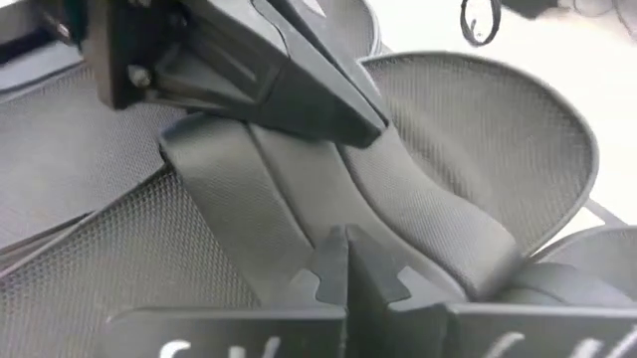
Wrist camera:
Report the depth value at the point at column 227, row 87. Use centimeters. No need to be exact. approximately 11 centimeters
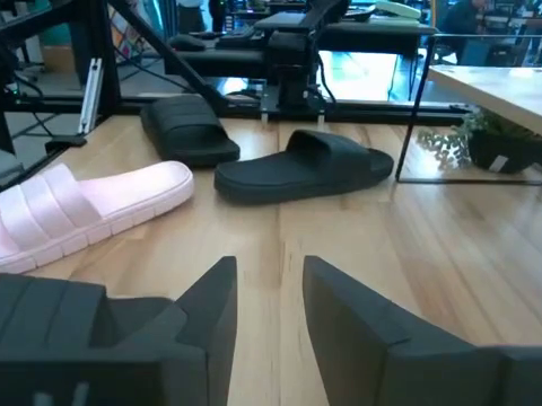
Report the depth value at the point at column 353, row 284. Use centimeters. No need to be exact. approximately 9 centimeters
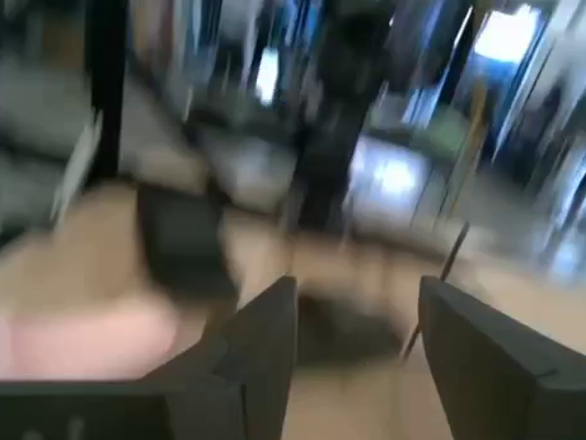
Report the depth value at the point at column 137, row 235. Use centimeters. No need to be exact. approximately 59 centimeters
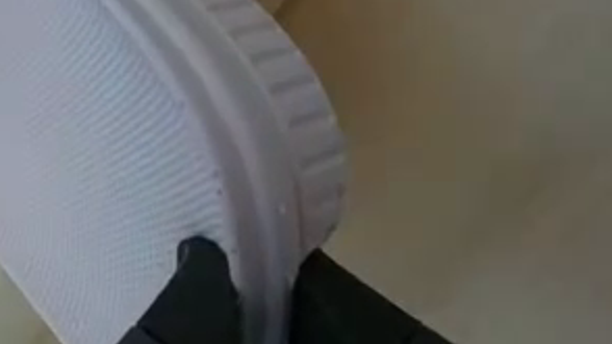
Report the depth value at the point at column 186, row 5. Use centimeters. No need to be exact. approximately 10 centimeters
